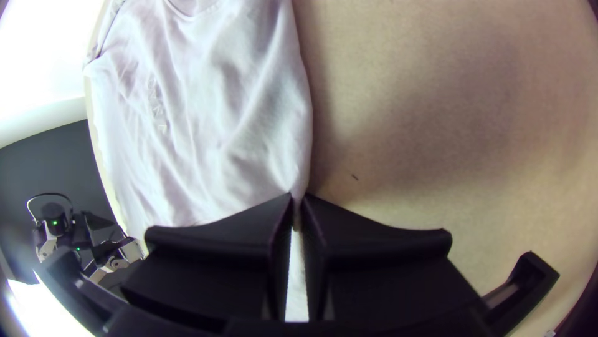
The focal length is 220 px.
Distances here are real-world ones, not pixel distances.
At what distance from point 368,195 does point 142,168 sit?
0.805ft

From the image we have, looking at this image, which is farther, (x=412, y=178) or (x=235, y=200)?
(x=235, y=200)

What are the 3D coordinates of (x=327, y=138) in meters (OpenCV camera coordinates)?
(0.014, -0.002, 0.100)

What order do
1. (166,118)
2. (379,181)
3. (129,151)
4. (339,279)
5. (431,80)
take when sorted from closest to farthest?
(339,279), (431,80), (379,181), (166,118), (129,151)

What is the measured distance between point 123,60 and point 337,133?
277 mm

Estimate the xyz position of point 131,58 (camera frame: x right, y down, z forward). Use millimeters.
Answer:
(-194, -98, 180)

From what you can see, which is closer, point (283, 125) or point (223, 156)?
point (283, 125)

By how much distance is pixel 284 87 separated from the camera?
0.10 m

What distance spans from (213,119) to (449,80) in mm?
126

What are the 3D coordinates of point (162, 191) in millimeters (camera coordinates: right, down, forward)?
(-136, 49, 181)

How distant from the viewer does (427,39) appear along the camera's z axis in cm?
6.8

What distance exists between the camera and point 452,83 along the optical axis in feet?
0.22

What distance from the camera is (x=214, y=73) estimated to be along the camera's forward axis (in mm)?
112

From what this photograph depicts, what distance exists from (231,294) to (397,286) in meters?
0.03

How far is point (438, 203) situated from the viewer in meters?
0.08

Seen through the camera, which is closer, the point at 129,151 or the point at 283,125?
the point at 283,125

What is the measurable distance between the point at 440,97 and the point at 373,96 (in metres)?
0.03

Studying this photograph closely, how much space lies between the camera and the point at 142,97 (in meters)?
0.17

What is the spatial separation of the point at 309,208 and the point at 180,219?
0.520ft

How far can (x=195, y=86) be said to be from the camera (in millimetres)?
126

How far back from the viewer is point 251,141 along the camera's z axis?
111 millimetres

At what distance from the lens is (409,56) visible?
7.4 centimetres

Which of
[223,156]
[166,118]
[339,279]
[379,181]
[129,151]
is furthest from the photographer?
[129,151]
